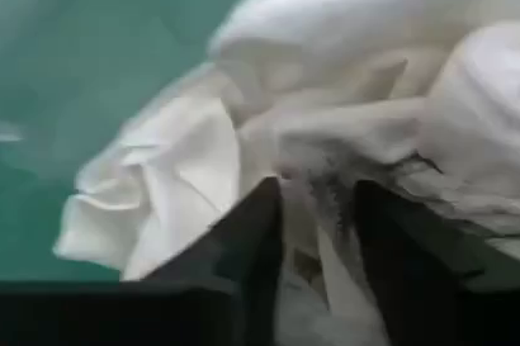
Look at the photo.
[INFO] Euclidean distance to the crumpled white towels near [433, 112] from fingertips: 3.7 centimeters
